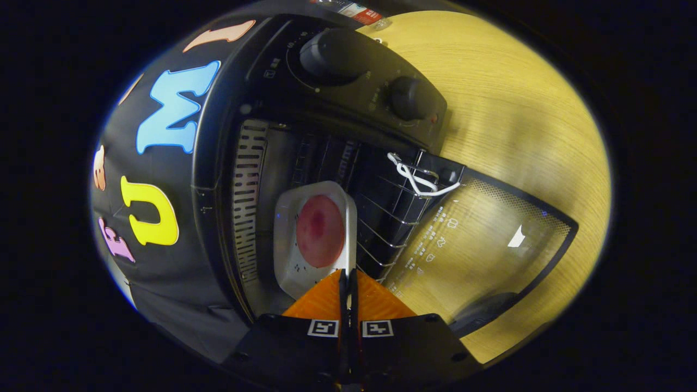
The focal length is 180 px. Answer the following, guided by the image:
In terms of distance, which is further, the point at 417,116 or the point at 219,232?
the point at 417,116

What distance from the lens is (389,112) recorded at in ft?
0.349

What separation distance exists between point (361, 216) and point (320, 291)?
0.387ft

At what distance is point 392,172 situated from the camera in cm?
16.9

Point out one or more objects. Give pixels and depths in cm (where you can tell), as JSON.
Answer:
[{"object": "white plastic tray", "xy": [291, 234], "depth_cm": 21.5}, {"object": "glass door", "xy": [490, 239]}, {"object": "pale wooden table", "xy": [517, 109]}, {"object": "black toaster oven", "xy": [305, 125], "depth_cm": 9.5}]

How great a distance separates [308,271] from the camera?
0.186 metres

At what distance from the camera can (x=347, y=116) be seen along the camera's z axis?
3.76 inches

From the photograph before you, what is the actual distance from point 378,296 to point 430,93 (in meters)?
0.169

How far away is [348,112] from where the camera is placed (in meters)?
0.093

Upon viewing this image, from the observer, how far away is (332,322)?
62mm

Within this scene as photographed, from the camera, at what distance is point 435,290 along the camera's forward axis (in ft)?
0.499

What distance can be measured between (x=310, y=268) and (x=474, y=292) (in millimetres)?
184

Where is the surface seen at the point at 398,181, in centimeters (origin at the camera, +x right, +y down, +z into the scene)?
(4.3, -1.9, 16.3)

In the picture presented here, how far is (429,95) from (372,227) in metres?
0.159

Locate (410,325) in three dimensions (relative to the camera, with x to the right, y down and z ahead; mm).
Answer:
(26, 66, 56)

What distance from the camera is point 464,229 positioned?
142 millimetres

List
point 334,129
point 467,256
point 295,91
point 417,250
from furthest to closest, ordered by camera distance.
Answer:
1. point 417,250
2. point 467,256
3. point 334,129
4. point 295,91

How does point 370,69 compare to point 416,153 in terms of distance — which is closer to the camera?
point 370,69
